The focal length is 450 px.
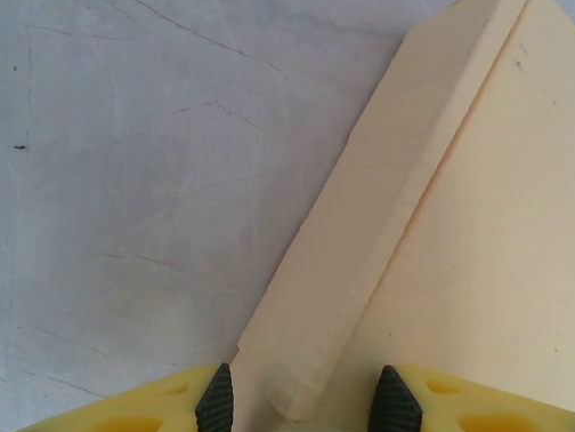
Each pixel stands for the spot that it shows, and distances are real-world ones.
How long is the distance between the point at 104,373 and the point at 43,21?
0.081 meters

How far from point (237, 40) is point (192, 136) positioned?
0.027 m

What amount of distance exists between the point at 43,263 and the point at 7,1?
0.186 ft

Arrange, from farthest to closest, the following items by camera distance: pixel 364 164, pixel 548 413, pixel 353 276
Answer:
pixel 364 164 > pixel 353 276 > pixel 548 413

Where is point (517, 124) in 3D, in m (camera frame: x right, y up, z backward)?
(0.050, 0.020, -0.095)

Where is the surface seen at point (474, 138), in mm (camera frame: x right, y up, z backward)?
(39, 16, -92)

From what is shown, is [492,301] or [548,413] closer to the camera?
[548,413]

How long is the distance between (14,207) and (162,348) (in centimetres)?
4.7

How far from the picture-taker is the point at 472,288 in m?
0.095

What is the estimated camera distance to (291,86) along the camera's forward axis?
0.119 meters

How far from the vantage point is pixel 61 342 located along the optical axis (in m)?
0.105

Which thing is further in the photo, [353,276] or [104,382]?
[104,382]

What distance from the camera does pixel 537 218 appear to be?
0.325 feet

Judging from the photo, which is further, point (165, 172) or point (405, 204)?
point (165, 172)

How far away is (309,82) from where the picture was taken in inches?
4.76

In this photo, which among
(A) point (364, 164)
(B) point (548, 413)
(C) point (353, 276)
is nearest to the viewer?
(B) point (548, 413)

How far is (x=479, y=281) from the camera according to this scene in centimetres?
9.5

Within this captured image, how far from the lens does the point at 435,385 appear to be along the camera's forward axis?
7.8cm

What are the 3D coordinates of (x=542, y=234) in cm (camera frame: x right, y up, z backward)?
(5.8, -0.4, -10.0)

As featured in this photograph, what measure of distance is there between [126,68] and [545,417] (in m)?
0.108

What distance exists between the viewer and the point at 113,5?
0.339ft

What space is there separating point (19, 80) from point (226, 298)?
6.9 centimetres

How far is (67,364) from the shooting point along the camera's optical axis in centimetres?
10.6
